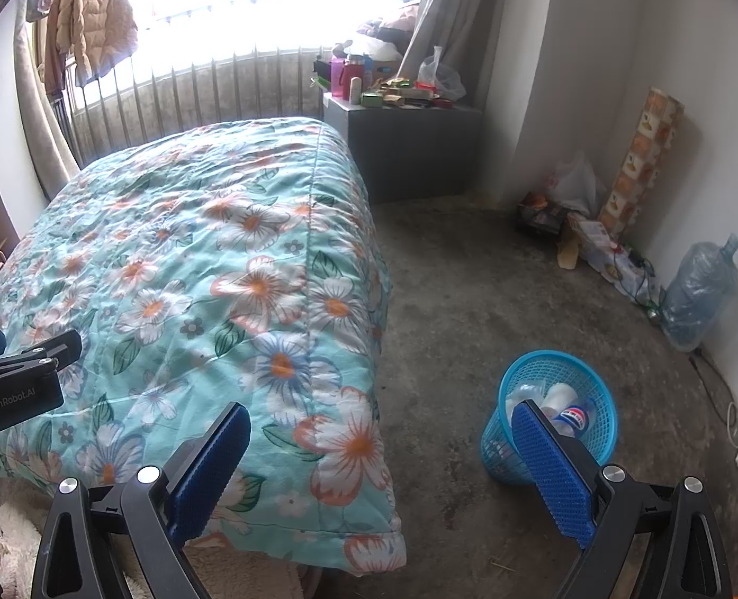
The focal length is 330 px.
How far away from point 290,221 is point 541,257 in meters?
1.09

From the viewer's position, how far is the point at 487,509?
0.54 m

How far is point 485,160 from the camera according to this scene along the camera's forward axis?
4.286 feet

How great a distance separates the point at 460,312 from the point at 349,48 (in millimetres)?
1383

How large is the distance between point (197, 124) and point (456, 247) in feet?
6.76

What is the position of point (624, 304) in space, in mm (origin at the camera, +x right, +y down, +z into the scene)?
(972, 5, 963)

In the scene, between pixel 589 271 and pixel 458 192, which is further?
pixel 458 192

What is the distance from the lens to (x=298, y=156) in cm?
39.2

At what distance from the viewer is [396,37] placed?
124.0cm

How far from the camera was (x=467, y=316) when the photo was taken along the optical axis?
890 millimetres

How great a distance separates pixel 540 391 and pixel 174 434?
631mm

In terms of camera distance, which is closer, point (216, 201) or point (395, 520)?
point (395, 520)

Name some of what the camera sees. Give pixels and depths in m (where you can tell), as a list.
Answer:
- grey cabinet (406, 143): 1.101 m
- Pepsi bottle (574, 417): 0.421 m
- rolled mat (644, 154)
- large water jug (701, 291)
- blue plastic mesh trash basket (581, 365)

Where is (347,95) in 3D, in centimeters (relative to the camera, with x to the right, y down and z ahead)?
(-8.9, -77.6, 106.0)

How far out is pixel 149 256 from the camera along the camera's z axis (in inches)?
10.69

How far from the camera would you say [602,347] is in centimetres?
82.3

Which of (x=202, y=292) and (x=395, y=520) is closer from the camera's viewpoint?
(x=395, y=520)

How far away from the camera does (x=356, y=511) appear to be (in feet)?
0.53
